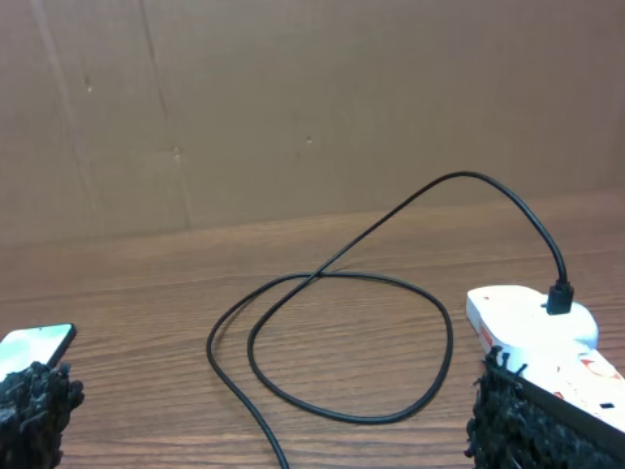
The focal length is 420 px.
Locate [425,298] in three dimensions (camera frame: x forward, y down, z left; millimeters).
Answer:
(436, 65, -112)

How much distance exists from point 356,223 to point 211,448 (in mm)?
379

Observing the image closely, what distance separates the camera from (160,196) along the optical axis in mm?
624

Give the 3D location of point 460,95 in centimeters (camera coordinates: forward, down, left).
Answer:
(57.7, -18.4, -19.5)

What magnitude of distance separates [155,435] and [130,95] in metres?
0.45

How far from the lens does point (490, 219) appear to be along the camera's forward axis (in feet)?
1.90

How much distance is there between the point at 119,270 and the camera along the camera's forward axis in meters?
0.54

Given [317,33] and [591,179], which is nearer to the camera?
[317,33]

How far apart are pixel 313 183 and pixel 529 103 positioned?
0.31 meters

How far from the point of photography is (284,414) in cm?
31.9

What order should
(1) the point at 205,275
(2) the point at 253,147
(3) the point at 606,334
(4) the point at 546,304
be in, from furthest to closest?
1. (2) the point at 253,147
2. (1) the point at 205,275
3. (3) the point at 606,334
4. (4) the point at 546,304

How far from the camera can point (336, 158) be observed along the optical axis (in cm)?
60.8

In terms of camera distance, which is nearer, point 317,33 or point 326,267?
point 326,267

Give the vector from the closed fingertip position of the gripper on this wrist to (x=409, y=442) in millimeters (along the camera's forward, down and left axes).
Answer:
(198, 106, -74)

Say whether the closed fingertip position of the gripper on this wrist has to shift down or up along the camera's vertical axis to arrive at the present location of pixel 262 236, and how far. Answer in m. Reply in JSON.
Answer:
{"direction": "up", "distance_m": 0.032}

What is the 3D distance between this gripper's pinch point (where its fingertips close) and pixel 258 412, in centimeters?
23.3

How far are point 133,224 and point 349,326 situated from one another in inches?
16.05

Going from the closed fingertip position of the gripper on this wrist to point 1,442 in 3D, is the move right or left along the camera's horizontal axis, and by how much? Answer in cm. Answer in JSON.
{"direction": "left", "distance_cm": 4.5}

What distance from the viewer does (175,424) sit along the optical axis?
0.32m

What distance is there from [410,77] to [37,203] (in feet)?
1.91

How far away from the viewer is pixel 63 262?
1.898 feet

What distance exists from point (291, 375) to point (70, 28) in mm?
516

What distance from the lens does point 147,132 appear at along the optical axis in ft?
1.91

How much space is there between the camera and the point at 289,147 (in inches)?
23.59

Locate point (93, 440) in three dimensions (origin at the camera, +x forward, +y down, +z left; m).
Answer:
(0.306, 0.157, 0.167)

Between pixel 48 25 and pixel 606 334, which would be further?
pixel 48 25

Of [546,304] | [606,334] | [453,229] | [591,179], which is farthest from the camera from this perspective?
[591,179]
